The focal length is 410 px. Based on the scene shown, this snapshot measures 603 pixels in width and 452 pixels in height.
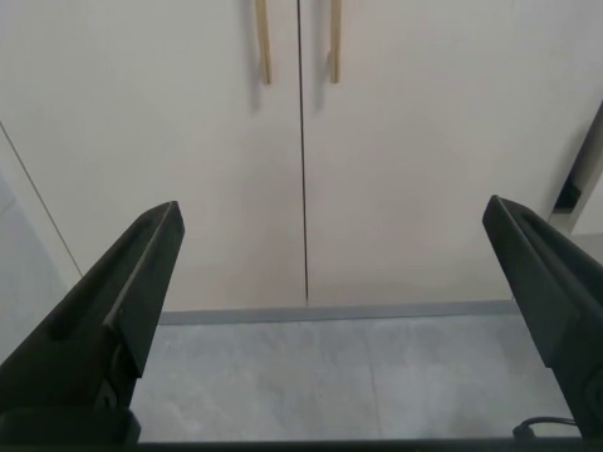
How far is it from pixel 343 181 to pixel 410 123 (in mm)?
128

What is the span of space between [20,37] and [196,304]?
1.651 ft

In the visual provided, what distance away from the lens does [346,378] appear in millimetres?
806

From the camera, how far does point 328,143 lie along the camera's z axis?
0.58m

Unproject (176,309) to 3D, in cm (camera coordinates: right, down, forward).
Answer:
(-24.4, 16.4, 79.3)

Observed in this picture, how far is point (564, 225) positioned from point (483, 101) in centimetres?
28.7

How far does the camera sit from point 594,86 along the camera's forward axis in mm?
524

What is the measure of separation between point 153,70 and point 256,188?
8.41 inches

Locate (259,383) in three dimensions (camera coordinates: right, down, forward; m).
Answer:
(-0.084, 0.315, 0.806)

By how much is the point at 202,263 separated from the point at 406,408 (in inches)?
18.33

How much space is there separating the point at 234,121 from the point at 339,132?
0.14m

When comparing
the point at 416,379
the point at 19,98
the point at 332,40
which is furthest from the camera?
the point at 416,379

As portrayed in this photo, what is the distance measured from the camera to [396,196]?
63.7 cm

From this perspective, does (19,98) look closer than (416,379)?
Yes

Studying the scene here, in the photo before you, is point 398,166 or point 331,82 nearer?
point 331,82

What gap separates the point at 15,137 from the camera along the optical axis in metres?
0.56

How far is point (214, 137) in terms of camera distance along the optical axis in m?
0.57

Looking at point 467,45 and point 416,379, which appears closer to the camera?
point 467,45

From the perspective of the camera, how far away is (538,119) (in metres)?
0.56

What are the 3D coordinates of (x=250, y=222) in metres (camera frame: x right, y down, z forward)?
(-0.083, -0.004, 0.667)

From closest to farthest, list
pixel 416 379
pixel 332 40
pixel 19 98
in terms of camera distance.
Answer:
pixel 332 40 → pixel 19 98 → pixel 416 379

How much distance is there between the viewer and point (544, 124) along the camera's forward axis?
559 mm

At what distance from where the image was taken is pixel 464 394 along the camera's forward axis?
0.77m
